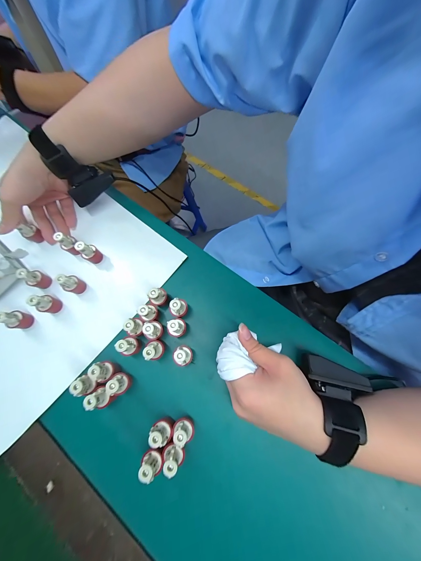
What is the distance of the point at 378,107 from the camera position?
142mm

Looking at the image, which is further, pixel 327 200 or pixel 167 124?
pixel 167 124

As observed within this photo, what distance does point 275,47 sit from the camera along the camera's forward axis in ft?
0.569

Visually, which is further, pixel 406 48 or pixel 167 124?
pixel 167 124

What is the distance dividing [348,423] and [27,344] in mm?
398

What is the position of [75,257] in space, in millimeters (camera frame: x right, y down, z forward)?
(-211, -35, 331)

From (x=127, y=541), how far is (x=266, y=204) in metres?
1.224

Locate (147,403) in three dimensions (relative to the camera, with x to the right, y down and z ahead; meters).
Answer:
(-0.078, 0.152, 0.263)

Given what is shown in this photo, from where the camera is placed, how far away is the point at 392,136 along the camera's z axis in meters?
0.145

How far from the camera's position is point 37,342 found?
298mm

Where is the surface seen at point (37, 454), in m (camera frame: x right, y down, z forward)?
(-0.204, 0.206, 0.250)

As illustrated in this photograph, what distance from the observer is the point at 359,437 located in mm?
188

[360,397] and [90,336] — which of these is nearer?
[360,397]

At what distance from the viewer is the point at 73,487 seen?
238 millimetres

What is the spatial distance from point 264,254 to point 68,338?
34.0cm

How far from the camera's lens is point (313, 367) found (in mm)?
239

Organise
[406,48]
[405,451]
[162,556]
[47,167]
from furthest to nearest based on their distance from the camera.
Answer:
1. [47,167]
2. [162,556]
3. [405,451]
4. [406,48]

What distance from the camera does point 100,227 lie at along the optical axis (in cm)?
34.7

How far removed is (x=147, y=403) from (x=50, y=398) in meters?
0.125

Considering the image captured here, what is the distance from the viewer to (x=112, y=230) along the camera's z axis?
347 millimetres

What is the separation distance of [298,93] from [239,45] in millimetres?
65

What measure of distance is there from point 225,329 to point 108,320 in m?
0.167

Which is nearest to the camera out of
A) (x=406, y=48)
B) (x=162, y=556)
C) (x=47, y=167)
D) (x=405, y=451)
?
(x=406, y=48)
